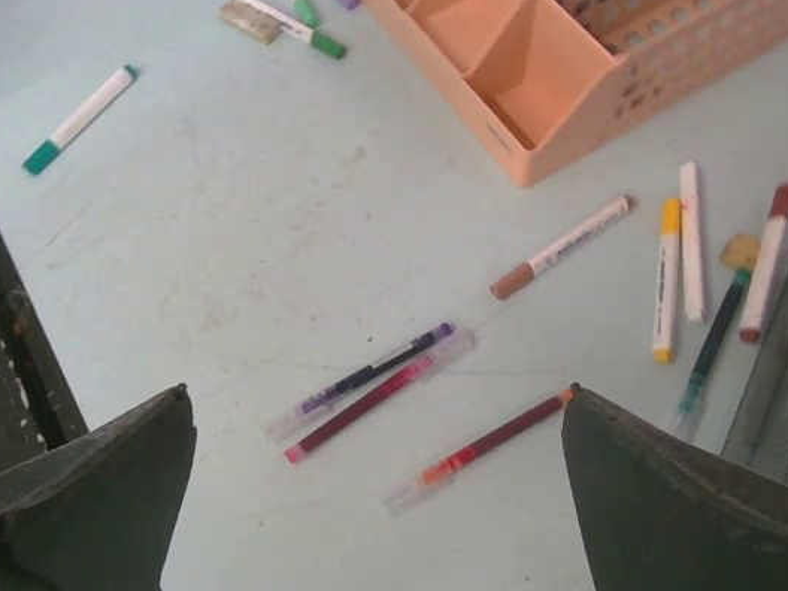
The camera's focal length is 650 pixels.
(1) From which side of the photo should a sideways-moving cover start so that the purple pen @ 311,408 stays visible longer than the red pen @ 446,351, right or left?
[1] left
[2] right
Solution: 2
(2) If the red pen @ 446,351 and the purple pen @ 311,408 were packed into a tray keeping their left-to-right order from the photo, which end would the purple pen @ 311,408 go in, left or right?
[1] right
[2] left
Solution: 2
